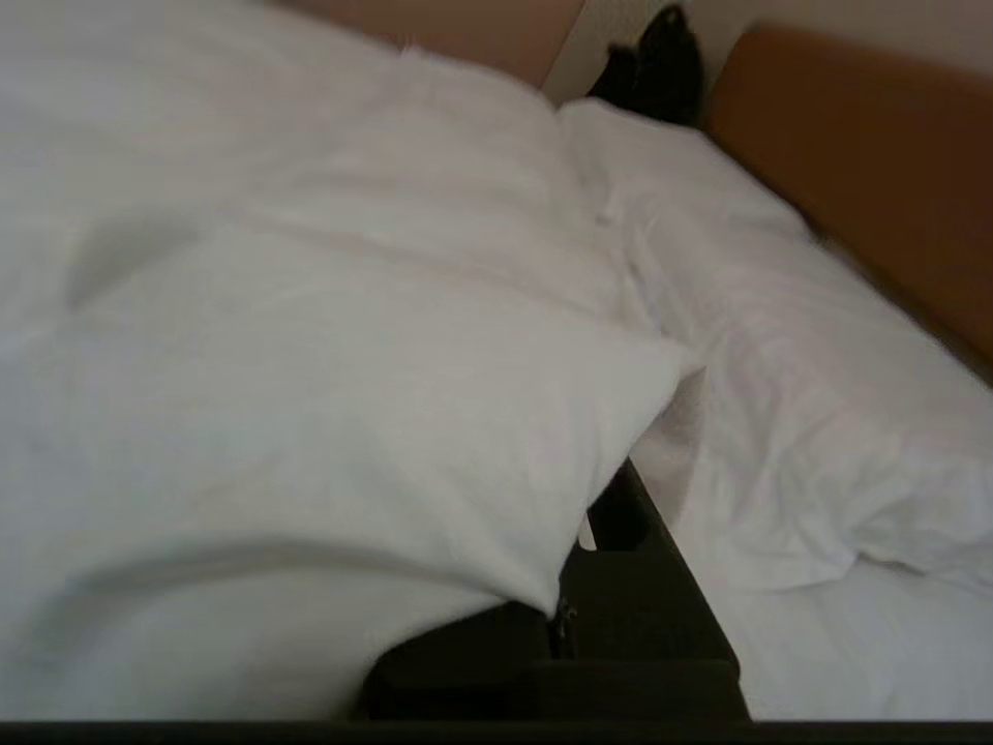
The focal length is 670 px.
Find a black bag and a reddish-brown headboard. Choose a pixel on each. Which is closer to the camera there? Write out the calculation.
Black bag: pixel (654, 61), depth ≈ 190.1 cm
Reddish-brown headboard: pixel (948, 196), depth ≈ 93.0 cm
Depths: 93.0 < 190.1
Closer to the camera: reddish-brown headboard
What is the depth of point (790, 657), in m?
0.502
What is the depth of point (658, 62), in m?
1.901
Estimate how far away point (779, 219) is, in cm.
119.9
